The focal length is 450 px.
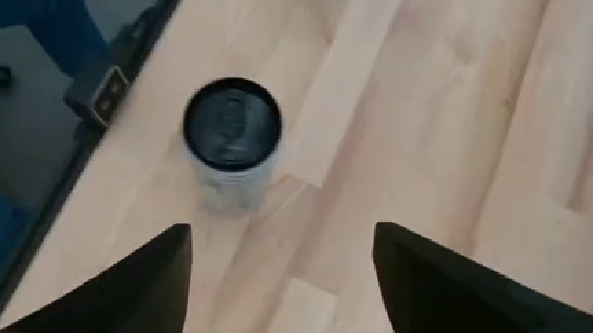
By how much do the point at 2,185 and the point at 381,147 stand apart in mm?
1138

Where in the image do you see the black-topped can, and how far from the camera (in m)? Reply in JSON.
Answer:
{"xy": [231, 141], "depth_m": 0.239}

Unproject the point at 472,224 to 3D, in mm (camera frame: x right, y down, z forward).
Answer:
(154, 52, 415)

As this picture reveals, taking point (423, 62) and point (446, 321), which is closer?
point (446, 321)

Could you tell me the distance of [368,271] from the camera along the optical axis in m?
0.390

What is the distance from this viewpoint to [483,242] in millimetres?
412

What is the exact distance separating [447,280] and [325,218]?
31.8 centimetres

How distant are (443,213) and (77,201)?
320 millimetres

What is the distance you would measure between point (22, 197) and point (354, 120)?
107.9 centimetres

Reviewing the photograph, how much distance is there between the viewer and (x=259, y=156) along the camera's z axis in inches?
9.40

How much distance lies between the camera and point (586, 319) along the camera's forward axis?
0.217 ft

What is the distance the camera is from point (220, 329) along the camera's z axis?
1.179 ft

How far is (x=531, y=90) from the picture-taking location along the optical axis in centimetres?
45.8

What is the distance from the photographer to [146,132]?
0.389 metres

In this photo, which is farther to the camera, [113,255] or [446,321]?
[113,255]

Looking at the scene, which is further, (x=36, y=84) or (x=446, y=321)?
(x=36, y=84)

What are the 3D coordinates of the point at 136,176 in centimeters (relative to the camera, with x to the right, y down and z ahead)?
(-14.0, 0.9, 37.8)

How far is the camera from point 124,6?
129.4 centimetres
